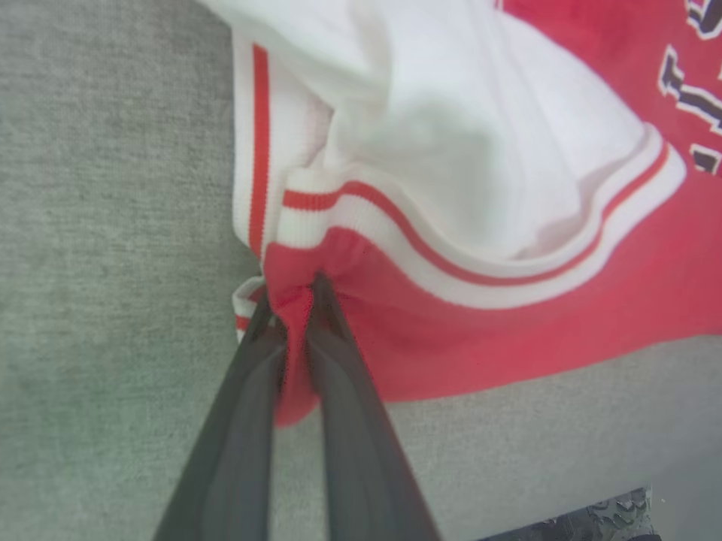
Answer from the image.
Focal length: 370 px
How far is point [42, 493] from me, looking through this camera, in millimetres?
87mm
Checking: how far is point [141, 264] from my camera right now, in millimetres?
84mm
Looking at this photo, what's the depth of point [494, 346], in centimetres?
13.3cm
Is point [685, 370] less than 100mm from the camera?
no
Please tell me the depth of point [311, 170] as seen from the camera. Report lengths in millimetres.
87mm
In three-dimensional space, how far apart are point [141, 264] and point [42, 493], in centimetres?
6.9cm
